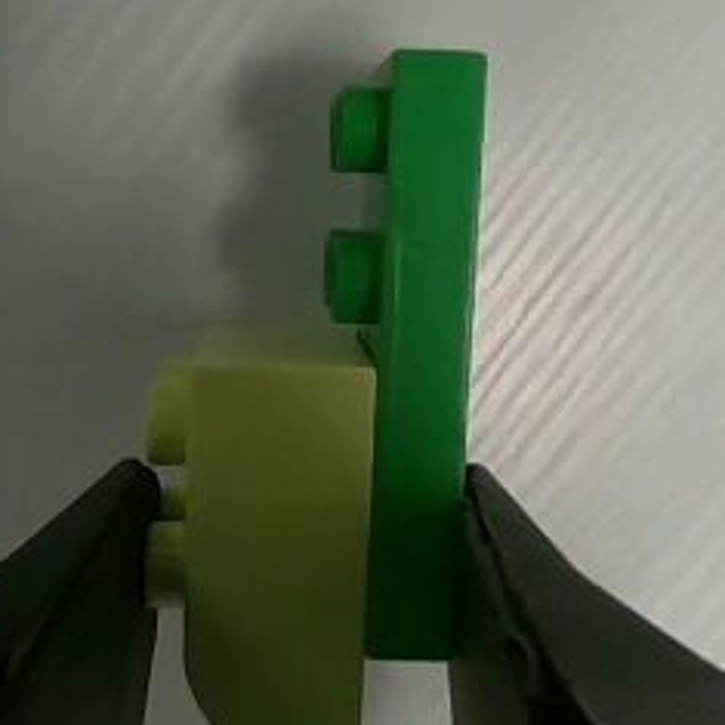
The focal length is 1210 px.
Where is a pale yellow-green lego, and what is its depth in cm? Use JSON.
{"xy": [263, 418], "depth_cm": 12.4}
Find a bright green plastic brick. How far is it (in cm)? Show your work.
Location: (411, 124)
Endpoints: (378, 655), (411, 51)
Size in pixels = sqrt((411 - 378)^2 + (655 - 51)^2) = 605 px
True size ≈ 6.4 cm
Distance from the camera = focal length * true size / size in pixels = 1210 * 6.4 / 605 = 12.8 cm
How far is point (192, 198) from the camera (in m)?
0.158
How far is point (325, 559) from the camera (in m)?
0.126
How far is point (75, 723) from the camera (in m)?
0.097
